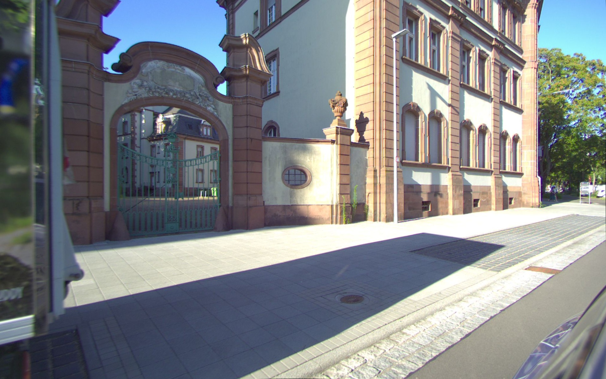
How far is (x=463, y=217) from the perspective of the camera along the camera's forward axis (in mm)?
13686

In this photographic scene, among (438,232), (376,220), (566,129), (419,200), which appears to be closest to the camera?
(438,232)

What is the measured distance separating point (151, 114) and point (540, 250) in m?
61.0

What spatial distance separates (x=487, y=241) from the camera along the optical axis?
8.33 meters

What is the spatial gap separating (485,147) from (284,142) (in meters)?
14.2

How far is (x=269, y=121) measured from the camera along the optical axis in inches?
744

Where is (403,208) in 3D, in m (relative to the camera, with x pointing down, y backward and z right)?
(0.91, -12.87, 4.28)

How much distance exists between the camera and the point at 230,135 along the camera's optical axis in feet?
33.6

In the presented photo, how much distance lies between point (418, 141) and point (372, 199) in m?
4.13

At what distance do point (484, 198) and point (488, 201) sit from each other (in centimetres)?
64

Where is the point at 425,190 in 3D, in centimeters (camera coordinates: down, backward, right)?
(20, -1439, 584)

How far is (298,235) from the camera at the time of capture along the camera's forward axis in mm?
8894

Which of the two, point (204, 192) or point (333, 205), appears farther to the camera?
point (333, 205)

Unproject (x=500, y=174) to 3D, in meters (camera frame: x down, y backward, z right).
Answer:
(-0.70, -19.20, 12.32)

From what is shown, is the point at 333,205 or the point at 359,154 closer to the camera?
the point at 333,205

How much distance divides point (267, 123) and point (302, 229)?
10.9m

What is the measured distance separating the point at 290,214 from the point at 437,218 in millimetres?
6645

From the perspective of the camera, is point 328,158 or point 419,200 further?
point 419,200

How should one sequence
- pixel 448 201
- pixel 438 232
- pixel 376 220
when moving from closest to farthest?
pixel 438 232, pixel 376 220, pixel 448 201

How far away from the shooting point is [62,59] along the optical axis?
73.3 inches

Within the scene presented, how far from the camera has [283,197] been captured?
433 inches

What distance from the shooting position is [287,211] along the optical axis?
36.1 ft

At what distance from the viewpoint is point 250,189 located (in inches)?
399
